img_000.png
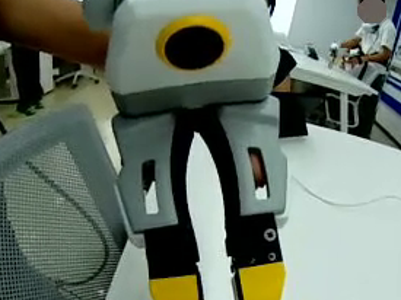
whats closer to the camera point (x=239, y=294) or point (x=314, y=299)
Point (x=239, y=294)
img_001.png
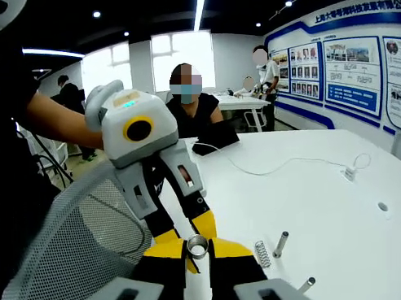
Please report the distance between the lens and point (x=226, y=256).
3.0 inches
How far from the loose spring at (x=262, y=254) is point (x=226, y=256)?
8.8 inches
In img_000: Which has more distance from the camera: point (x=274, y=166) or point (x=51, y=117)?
Point (x=51, y=117)
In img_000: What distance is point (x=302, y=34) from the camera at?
164.5 inches
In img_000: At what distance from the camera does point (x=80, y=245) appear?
12.5 inches
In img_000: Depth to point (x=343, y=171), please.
23.5 inches
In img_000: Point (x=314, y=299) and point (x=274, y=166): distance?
9.1 inches
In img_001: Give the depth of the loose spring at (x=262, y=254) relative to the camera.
9.5 inches
